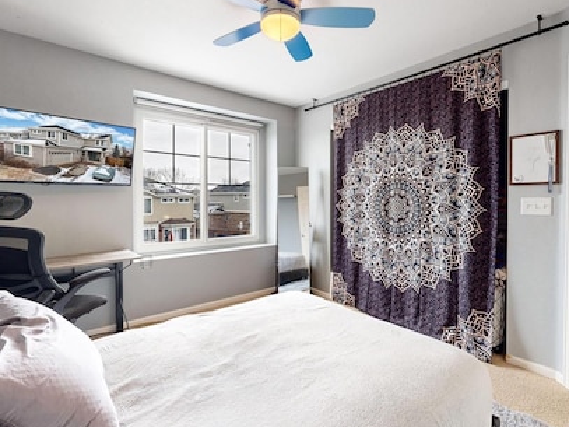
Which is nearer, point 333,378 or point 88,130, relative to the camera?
point 333,378

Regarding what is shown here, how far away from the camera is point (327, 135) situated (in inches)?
149

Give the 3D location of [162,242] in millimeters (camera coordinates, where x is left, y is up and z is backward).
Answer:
(1332, -317, -3582)

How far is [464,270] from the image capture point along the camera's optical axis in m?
2.48

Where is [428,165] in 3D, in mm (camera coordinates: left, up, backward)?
(-1287, 426, -2680)

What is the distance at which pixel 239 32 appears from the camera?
2.02 m

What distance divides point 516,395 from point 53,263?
11.0 ft

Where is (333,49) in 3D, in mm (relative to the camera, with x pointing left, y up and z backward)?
(-429, 1397, -2592)

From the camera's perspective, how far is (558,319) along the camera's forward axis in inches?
81.8

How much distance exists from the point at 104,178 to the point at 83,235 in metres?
0.54

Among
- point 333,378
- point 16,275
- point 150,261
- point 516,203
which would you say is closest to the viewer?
point 333,378

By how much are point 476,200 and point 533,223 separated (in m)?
0.40

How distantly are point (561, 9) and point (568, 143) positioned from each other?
0.91 m

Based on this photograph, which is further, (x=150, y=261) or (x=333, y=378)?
(x=150, y=261)

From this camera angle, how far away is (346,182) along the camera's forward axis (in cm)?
347

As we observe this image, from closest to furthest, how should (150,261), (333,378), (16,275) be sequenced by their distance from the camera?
(333,378) → (16,275) → (150,261)

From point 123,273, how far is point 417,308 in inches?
109

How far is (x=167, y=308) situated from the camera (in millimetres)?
3328

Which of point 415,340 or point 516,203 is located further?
point 516,203

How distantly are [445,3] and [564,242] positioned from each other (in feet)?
5.85

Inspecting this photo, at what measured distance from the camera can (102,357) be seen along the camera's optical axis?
1.37 m

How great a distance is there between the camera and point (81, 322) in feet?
9.50

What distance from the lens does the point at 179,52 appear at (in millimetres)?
2709
